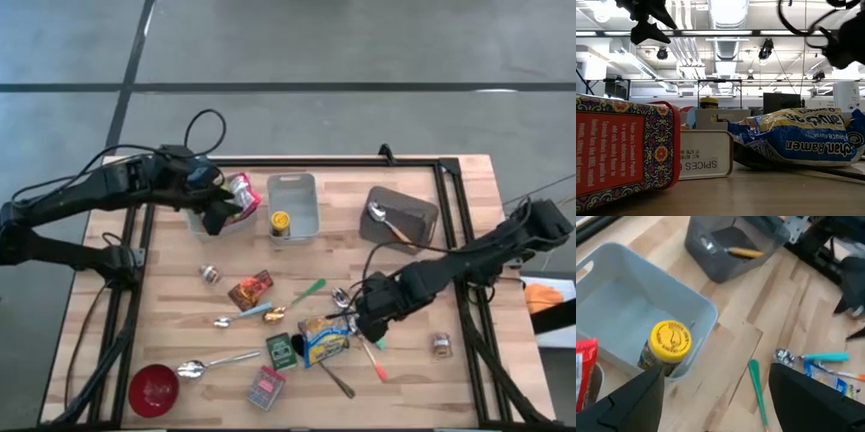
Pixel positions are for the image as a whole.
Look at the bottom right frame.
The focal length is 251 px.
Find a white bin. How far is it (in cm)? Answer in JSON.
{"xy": [628, 305], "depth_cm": 40.8}
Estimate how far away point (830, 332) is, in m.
0.551
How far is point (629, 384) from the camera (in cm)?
8.4
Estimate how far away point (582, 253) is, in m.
0.429
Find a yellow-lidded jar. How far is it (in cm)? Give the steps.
Location: (670, 339)
Opposite edges: (648, 340), (686, 355)
Size in the image = sqrt((686 - 648)^2 + (355 - 340)^2) = 41 px
Real size: about 4.6 cm
Depth = focal length * real size / size in the image = 251 * 4.6 / 41 = 28.2 cm
